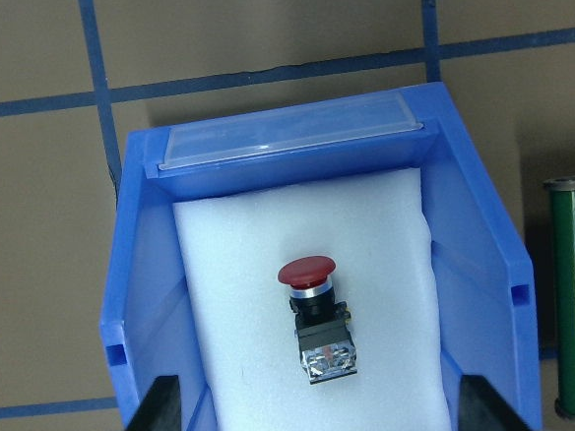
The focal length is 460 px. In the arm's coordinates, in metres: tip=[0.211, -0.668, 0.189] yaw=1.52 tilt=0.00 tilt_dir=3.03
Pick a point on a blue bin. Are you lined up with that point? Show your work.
Blue bin: pixel (409, 127)
Spot straight below the gripper: (309, 289)
Offset right in the picture: about 0.059 m
Offset up in the picture: about 0.098 m
Picture right, in the arm's axes = (cos(yaw), sin(yaw)) = (cos(1.52), sin(1.52)) = (0.051, 0.999)
Picture up, in the arm's axes = (-sin(yaw), cos(yaw)) = (-0.999, 0.051)
Move = offset right * picture right + offset up * picture up = 0.059 * (0.051, 0.999) + 0.098 * (-0.999, 0.051) = (-0.095, 0.064) m
New position = tip + move = (0.211, -0.668) + (-0.095, 0.064) = (0.116, -0.604) m
Distance to move = sqrt((-0.095)^2 + 0.064^2) = 0.115 m
Lined up (within 0.02 m)? 0.115 >= 0.02, so no
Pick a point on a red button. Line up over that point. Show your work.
Red button: pixel (306, 273)
Spot straight below the gripper: (309, 289)
Offset right in the picture: about -0.002 m
Offset up in the picture: about 0.011 m
Picture right, in the arm's axes = (cos(yaw), sin(yaw)) = (cos(1.52), sin(1.52)) = (0.051, 0.999)
Picture up, in the arm's axes = (-sin(yaw), cos(yaw)) = (-0.999, 0.051)
Move = offset right * picture right + offset up * picture up = -0.002 * (0.051, 0.999) + 0.011 * (-0.999, 0.051) = (-0.011, -0.001) m
New position = tip + move = (0.211, -0.668) + (-0.011, -0.001) = (0.200, -0.669) m
Distance to move = sqrt((-0.011)^2 + (-0.001)^2) = 0.011 m
Lined up before the move (within 0.02 m)? 0.011 < 0.02, so yes
